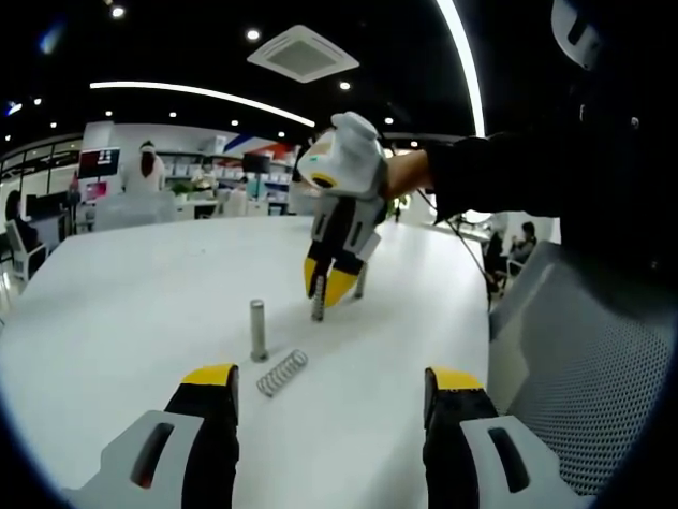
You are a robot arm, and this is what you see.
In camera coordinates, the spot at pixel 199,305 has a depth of 10.0 inches.
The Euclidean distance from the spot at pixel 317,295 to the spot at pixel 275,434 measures 6.7 inches.
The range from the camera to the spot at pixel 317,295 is 10.4 inches.
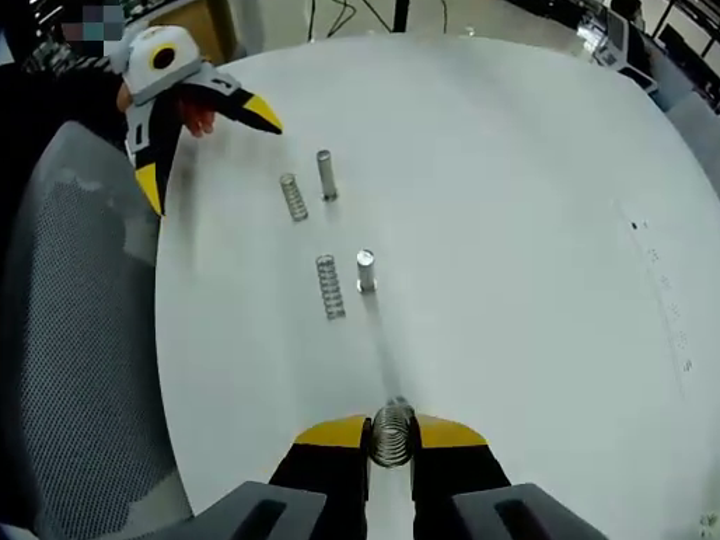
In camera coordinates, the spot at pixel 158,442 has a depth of 8.4 inches.
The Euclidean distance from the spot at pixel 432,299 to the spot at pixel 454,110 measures 10.5 inches.
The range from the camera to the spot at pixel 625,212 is 11.1 inches.
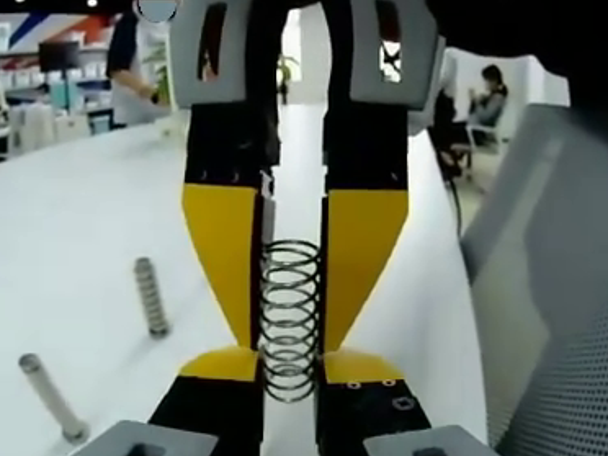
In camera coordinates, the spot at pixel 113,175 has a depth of 24.1 inches.
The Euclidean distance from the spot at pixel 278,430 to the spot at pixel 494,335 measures 7.4 inches.
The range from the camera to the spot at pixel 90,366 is 7.1 inches.
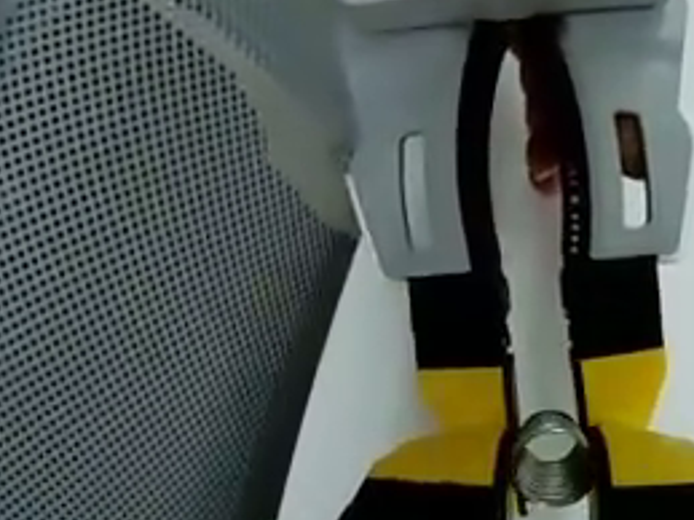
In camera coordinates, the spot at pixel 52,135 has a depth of 6.8 inches.
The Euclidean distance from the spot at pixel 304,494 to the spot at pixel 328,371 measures 2.1 inches.
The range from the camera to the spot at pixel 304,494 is 8.8 inches.
